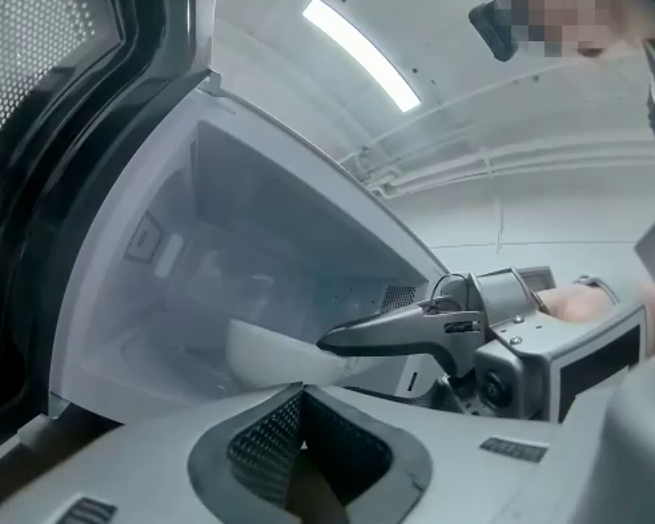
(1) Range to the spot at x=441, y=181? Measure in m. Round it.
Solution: 2.2
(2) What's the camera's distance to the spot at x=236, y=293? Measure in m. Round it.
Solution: 0.4
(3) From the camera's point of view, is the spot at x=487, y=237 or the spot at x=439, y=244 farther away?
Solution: spot at x=439, y=244
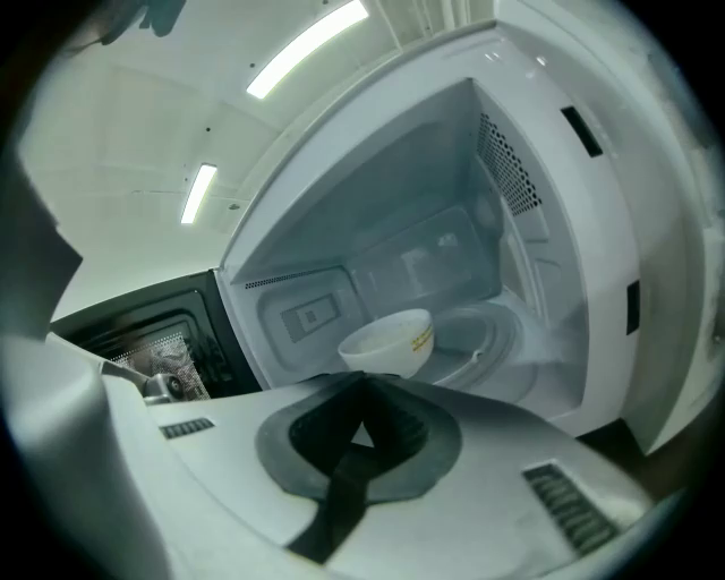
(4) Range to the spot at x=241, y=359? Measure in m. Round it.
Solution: 0.2
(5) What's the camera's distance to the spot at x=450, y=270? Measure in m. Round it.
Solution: 0.3
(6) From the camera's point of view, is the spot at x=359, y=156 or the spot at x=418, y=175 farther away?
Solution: spot at x=418, y=175
